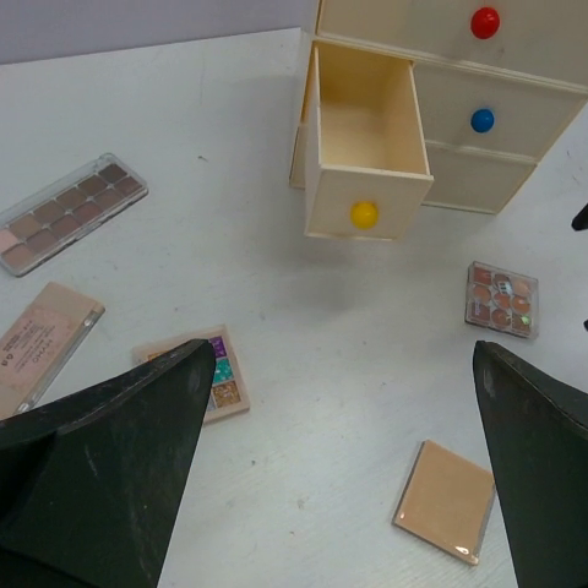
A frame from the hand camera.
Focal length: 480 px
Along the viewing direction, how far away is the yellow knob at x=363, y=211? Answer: around 325 mm
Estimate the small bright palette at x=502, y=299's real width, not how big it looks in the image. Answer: around 74 mm
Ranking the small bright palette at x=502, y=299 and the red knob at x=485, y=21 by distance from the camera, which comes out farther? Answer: the small bright palette
